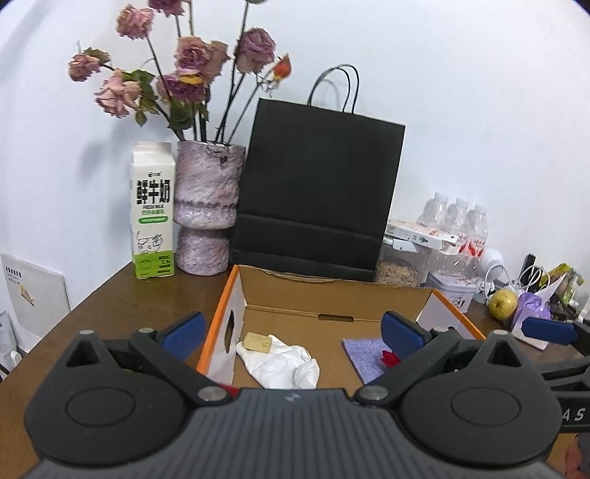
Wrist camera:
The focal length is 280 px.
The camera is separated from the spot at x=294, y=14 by forty-three centimetres.
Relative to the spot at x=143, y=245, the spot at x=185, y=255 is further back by six centimetres.
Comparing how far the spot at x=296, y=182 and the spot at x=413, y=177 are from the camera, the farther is the spot at x=413, y=177.
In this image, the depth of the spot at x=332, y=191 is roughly forty-five centimetres.
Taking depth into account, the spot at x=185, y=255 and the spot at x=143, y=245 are nine centimetres apart.
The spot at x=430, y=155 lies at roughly fifty-three centimetres from the camera.
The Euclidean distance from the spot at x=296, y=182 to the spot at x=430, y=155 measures thirty-two centimetres.
